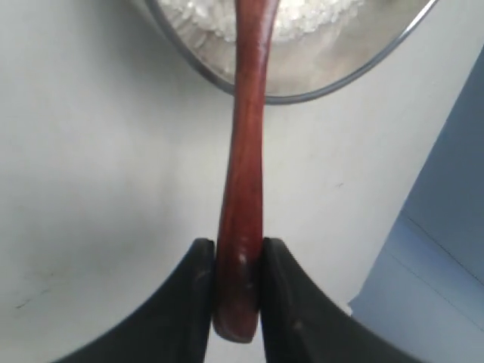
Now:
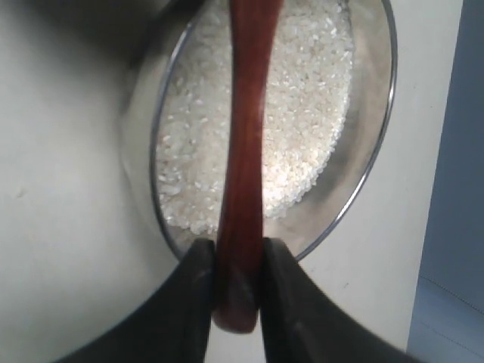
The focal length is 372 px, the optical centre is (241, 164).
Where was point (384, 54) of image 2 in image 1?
out of view
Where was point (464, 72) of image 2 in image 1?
out of view
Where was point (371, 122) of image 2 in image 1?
out of view
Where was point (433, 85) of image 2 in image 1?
out of view
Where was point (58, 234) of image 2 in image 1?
out of view
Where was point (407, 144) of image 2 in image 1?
[461, 35]
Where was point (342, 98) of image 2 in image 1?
out of view
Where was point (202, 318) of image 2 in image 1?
on the gripper
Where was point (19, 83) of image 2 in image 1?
out of view
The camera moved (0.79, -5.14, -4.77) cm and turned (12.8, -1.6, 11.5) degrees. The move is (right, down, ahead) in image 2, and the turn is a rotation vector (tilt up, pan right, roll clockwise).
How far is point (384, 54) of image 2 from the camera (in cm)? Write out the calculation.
In image 1: out of view, so can't triangulate
Estimated depth ≈ 18.6 cm
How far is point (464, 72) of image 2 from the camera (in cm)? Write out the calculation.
In image 1: out of view, so can't triangulate
Estimated depth ≈ 65.2 cm
